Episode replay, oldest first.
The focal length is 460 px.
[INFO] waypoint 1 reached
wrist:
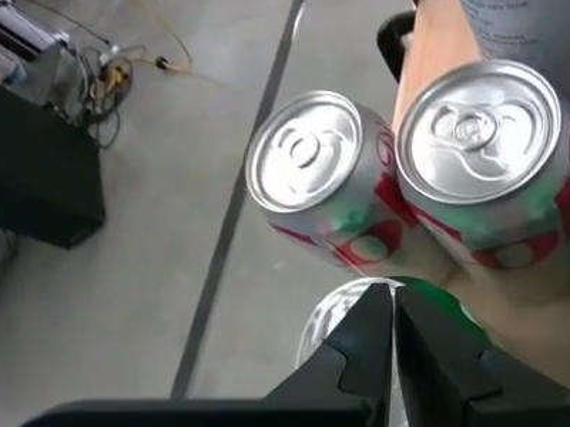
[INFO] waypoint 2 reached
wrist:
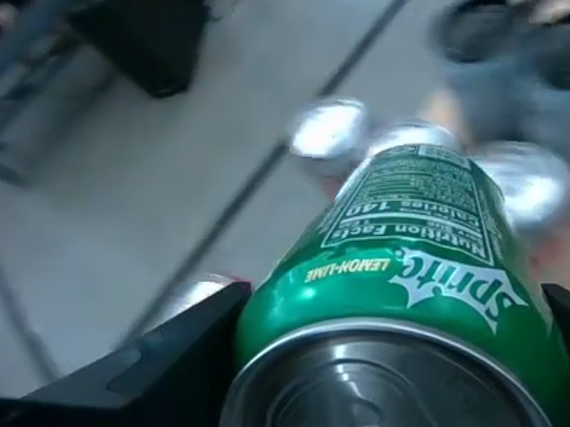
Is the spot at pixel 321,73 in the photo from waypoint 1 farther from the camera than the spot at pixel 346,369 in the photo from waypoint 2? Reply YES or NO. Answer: YES.
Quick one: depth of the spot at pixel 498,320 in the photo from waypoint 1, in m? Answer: Roughly 0.22 m.
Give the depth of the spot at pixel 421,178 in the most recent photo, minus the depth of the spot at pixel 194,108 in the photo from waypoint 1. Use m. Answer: -2.10 m.
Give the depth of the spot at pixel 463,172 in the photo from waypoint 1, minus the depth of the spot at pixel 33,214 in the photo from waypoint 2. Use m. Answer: -2.42 m.
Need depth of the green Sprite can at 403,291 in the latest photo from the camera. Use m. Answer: Roughly 0.07 m.
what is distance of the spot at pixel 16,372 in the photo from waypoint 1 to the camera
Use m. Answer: Roughly 2.19 m.
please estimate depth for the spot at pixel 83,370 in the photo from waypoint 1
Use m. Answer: Roughly 1.95 m.
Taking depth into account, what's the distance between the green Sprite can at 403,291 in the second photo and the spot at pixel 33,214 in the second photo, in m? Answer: Roughly 2.81 m.
